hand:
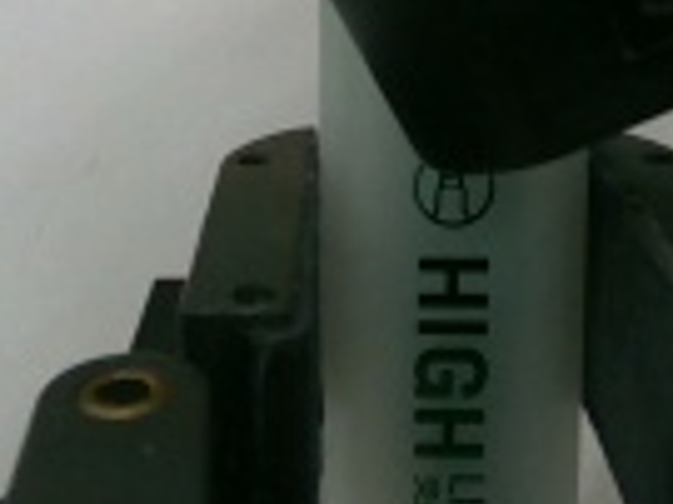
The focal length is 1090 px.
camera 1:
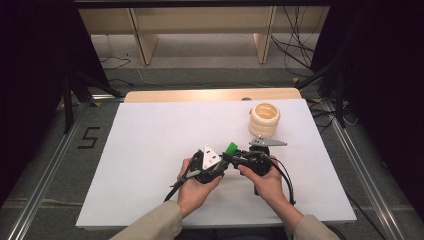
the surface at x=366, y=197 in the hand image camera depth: 8.6 centimeters
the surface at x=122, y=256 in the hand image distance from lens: 20.9 centimeters
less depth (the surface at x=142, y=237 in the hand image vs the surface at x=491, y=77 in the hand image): the surface at x=491, y=77 in the hand image
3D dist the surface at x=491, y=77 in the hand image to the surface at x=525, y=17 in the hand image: 1.0 centimeters
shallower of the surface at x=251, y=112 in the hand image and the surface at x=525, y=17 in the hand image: the surface at x=525, y=17 in the hand image
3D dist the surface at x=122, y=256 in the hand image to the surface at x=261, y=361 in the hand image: 14.1 centimeters
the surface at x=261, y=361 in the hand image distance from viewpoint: 7.2 centimeters
